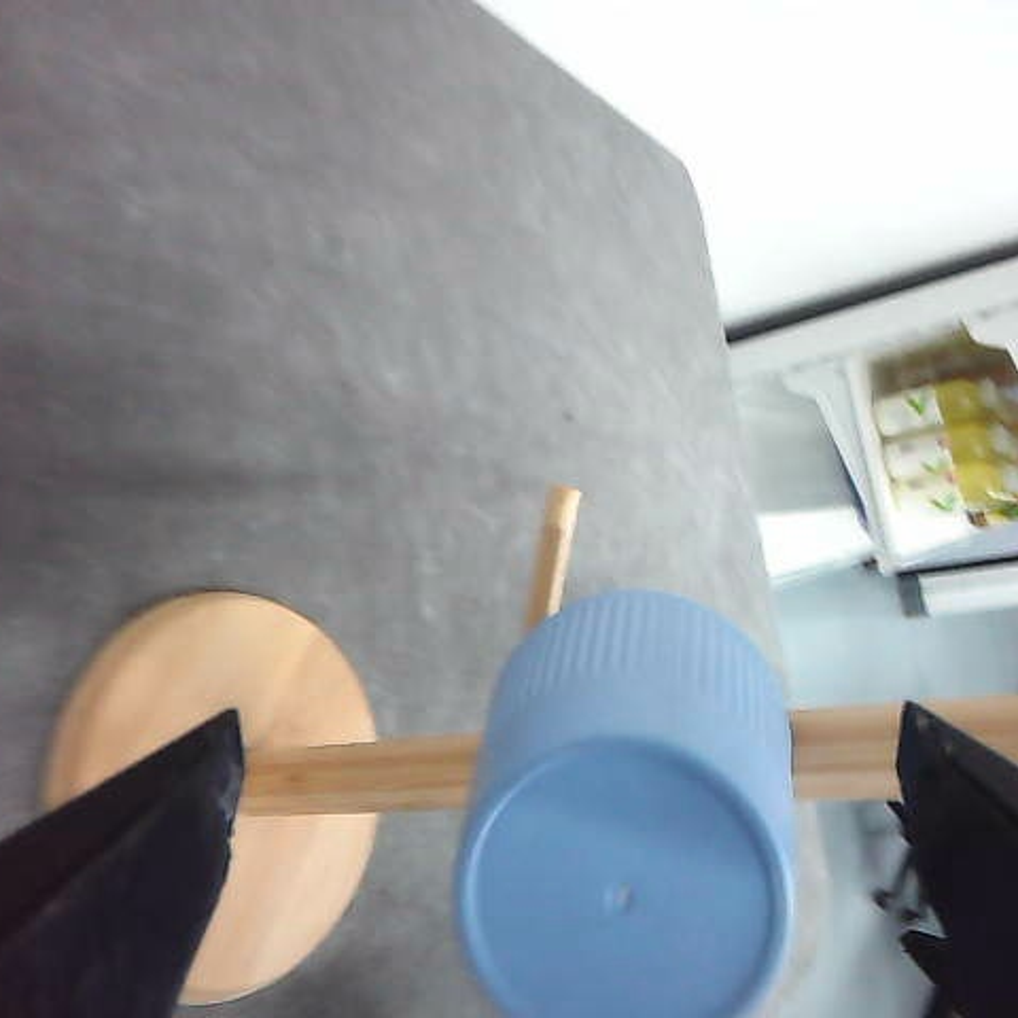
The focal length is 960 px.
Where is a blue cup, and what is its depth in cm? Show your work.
Location: (626, 864)
Endpoints: (471, 804), (790, 804)
Size in pixels = 790 - 471 = 319 px
True size: about 5.7 cm
Depth = focal length * true size / size in pixels = 960 * 5.7 / 319 = 17.2 cm
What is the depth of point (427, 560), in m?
0.521
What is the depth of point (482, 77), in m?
0.670
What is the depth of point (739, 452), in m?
0.983
